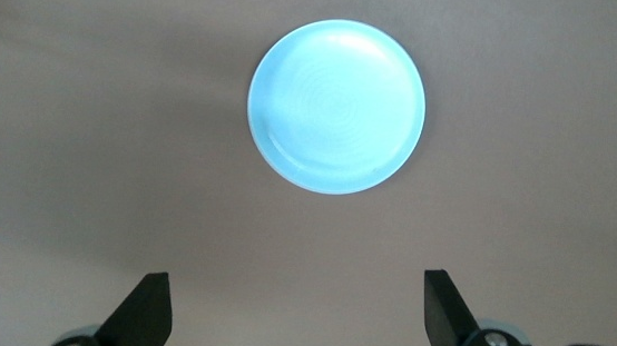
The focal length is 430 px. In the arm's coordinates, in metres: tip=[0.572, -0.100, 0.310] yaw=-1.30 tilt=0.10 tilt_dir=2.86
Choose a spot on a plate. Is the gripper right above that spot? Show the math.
Plate: pixel (336, 104)
Where the gripper would land: (327, 119)
Error right in the image ~ 0.010 m
Error up in the image ~ 0.018 m
Image right, in the arm's axes = (cos(yaw), sin(yaw)) = (cos(-1.30), sin(-1.30)) = (0.267, -0.964)
Image up, in the arm's axes = (-sin(yaw), cos(yaw)) = (0.964, 0.267)
Move = error right * image right + error up * image up = 0.010 * (0.267, -0.964) + 0.018 * (0.964, 0.267) = (0.020, -0.005) m
New position = tip + move = (0.572, -0.100) + (0.020, -0.005) = (0.592, -0.105) m
Distance to move = sqrt(0.020**2 + (-0.005)**2) = 0.021 m
Lined up (within 0.02 m)? 0.021 >= 0.02, so no
